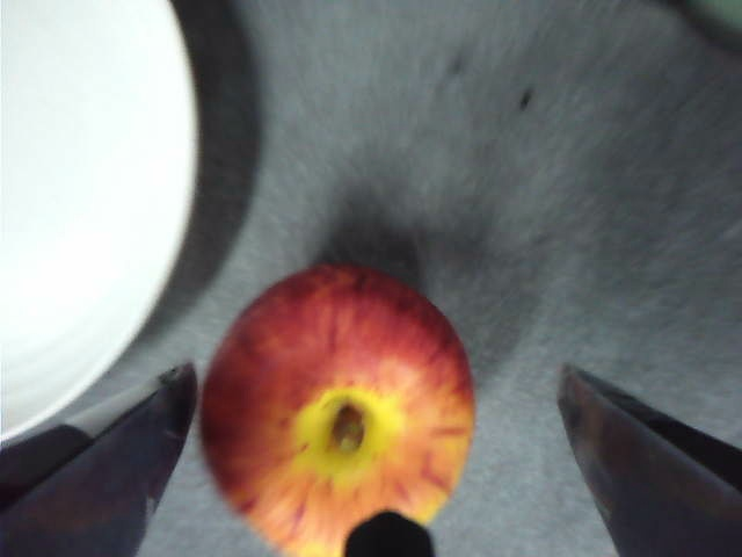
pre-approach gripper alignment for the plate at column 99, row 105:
8.8 centimetres left; 6.3 centimetres up.
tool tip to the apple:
1.8 centimetres.
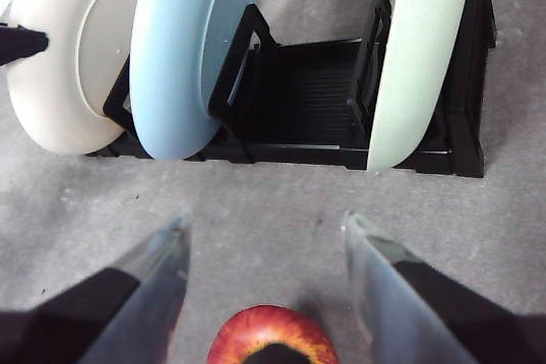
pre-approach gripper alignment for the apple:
0.2 centimetres left; 11.7 centimetres down.
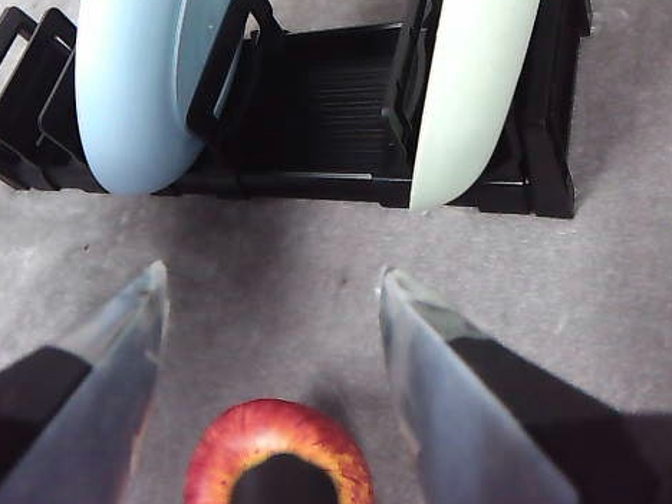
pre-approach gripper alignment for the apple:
0.6 centimetres left; 11.6 centimetres down.
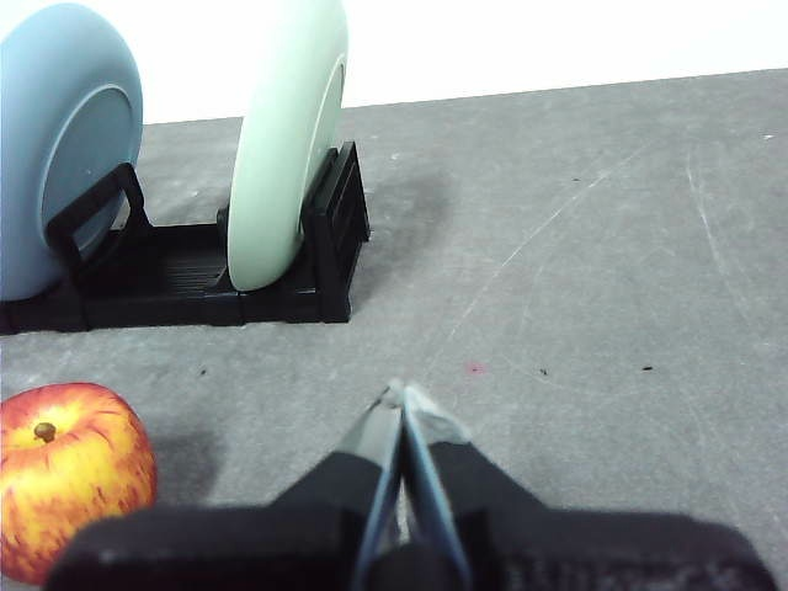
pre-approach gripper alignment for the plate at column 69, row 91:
18.7 centimetres left; 6.5 centimetres up.
